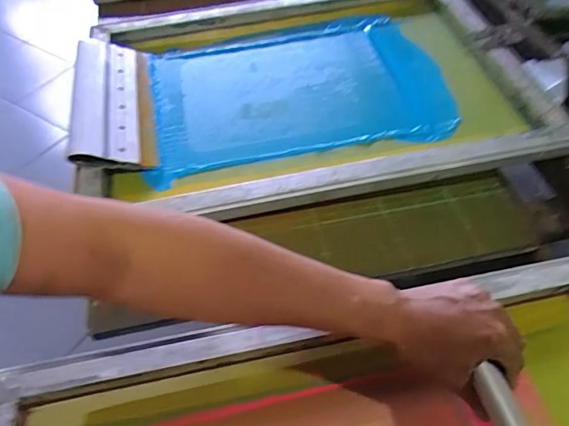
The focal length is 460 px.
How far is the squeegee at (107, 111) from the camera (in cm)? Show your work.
Edges: (111, 43), (111, 168)
Real span ≈ 20.3 cm
Span in pixels = 168 - 43 = 125 px
Depth = focal length × real span / span in pixels = 460 × 20.3 / 125 = 74.7 cm
